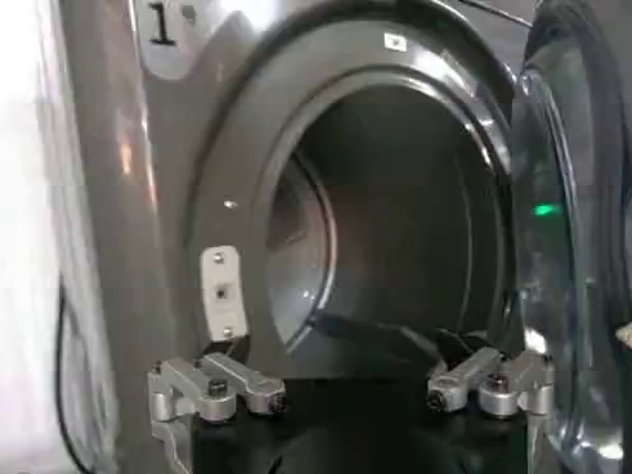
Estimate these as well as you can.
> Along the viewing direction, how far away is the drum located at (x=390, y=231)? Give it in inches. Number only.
34.5
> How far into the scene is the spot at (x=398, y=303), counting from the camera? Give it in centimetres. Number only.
85.4
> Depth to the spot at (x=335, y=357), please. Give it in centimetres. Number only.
91.9
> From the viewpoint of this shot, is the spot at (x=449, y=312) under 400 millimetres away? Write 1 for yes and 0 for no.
0
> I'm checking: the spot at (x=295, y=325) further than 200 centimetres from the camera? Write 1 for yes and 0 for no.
0
